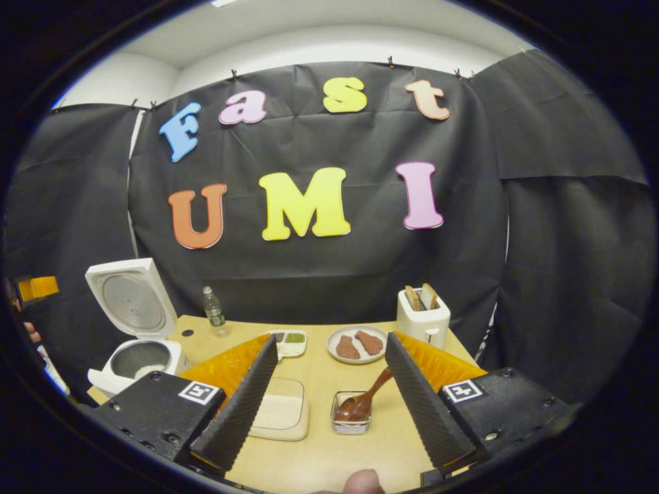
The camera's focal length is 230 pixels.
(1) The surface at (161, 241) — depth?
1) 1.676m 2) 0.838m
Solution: 2) 0.838m
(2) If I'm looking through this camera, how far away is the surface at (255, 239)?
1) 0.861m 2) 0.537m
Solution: 1) 0.861m
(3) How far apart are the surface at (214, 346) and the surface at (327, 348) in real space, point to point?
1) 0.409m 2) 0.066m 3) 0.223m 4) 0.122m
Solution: 1) 0.409m
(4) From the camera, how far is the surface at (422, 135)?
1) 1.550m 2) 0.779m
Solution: 2) 0.779m
